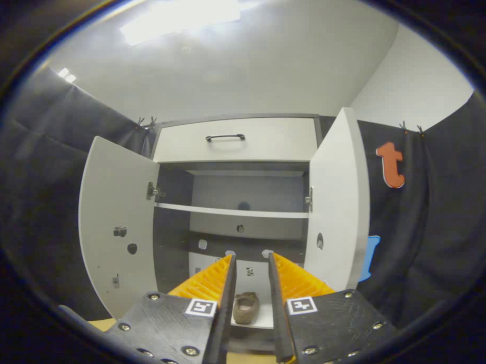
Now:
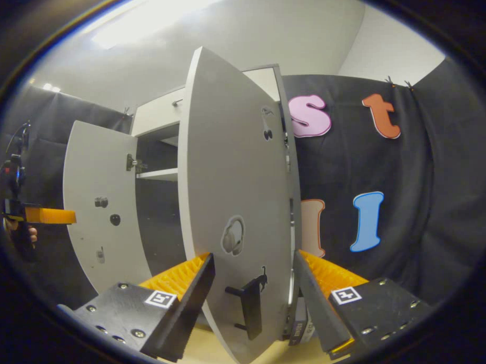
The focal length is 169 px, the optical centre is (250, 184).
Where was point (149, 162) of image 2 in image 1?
[167, 190]
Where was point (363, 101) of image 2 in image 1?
[376, 150]
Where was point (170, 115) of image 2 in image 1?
[203, 152]
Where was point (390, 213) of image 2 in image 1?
[383, 253]
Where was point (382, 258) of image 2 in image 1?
[371, 289]
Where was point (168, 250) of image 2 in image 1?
[176, 275]
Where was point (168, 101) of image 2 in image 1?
[201, 133]
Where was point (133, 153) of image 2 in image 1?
[154, 181]
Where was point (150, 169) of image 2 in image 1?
[168, 198]
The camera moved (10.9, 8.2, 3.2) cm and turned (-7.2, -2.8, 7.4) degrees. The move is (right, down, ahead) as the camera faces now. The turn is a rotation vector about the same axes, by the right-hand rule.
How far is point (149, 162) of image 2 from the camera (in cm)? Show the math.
Same point in image 1: (167, 190)
Lens distortion: too large to triangulate
Depth by eye ≈ 55.8 cm
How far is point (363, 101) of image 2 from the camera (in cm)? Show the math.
Same point in image 1: (376, 150)
Lens distortion: too large to triangulate
Depth by eye ≈ 58.3 cm
